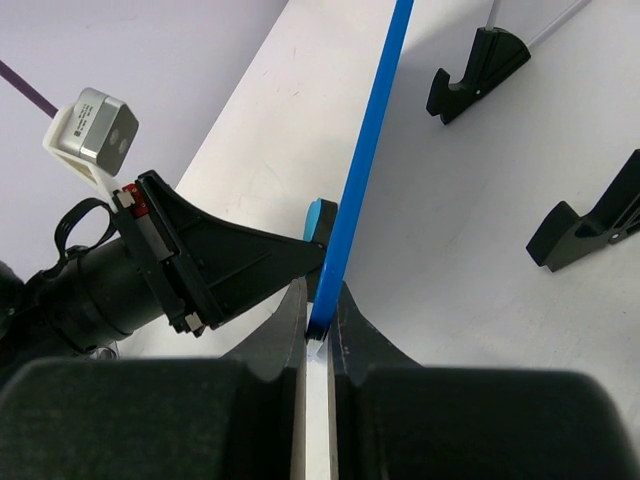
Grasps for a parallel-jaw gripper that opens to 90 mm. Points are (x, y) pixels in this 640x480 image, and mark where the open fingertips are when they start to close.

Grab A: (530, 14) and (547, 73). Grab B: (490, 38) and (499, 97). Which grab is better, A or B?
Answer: B

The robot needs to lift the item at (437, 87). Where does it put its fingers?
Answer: [[426, 125], [531, 34]]

